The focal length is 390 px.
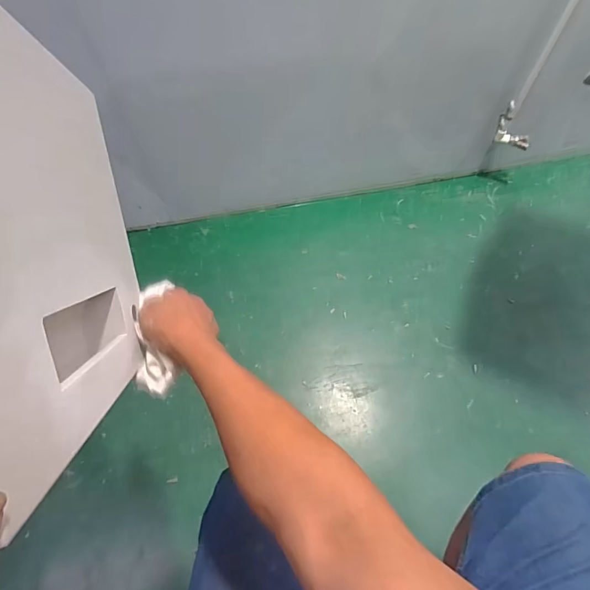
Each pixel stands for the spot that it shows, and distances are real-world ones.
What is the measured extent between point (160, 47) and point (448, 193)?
104.1cm

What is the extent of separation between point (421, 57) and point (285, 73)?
0.42 meters

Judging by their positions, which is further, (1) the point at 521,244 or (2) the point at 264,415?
(1) the point at 521,244

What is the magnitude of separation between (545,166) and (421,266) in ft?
2.29

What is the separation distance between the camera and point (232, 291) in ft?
3.99

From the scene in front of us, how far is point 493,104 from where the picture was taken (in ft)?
3.86

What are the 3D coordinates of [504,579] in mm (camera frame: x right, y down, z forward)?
(229, 312, 423)

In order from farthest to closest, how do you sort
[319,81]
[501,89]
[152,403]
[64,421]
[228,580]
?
[319,81] → [501,89] → [152,403] → [228,580] → [64,421]

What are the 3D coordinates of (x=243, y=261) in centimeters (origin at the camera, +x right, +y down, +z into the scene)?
(-17.2, -11.3, 129.9)

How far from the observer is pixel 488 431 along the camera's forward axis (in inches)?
40.43

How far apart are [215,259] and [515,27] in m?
1.07

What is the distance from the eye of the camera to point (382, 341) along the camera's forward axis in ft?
3.71

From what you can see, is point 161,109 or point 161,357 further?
point 161,109

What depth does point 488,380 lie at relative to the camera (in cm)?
108.5

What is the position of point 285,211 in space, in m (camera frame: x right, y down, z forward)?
(-0.035, -0.300, 1.392)

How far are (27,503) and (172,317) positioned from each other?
0.22 meters

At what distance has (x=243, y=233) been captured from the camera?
1355 mm

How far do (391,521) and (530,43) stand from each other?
1265 millimetres

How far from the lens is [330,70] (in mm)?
1240

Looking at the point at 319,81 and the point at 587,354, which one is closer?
the point at 587,354

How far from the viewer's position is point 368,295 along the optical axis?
1.22 m

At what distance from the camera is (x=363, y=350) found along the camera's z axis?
112.5 cm

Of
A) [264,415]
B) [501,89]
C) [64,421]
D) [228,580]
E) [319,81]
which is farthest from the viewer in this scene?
[319,81]
